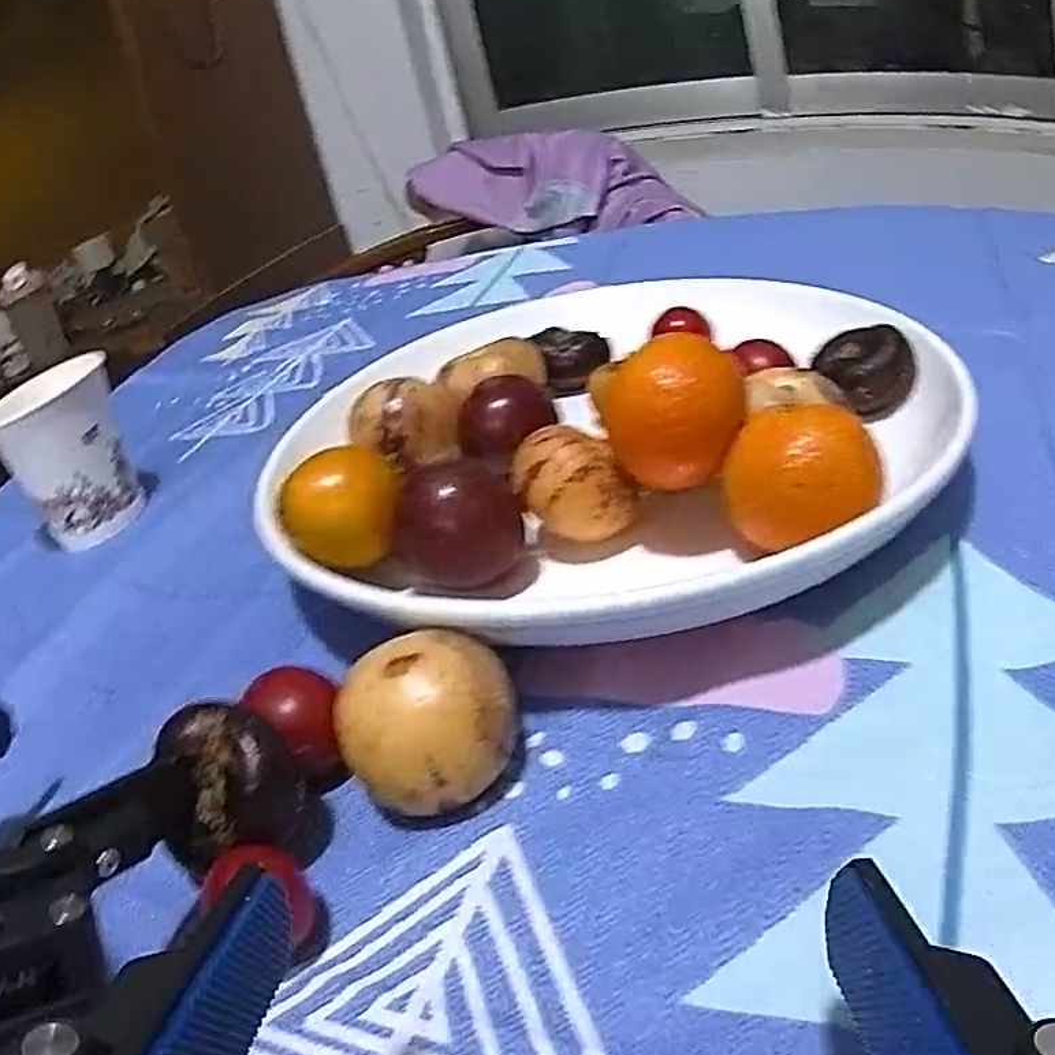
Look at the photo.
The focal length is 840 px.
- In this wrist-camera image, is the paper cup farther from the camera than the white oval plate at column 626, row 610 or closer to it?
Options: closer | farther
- farther
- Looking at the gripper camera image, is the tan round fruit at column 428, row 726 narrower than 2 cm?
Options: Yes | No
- No
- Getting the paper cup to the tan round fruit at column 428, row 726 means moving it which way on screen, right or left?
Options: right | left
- right
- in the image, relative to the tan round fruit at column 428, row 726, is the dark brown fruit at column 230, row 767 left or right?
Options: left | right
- left
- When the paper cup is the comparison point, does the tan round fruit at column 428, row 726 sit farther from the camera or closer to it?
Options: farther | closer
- closer
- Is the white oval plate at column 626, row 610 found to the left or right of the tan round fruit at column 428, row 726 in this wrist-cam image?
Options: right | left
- right
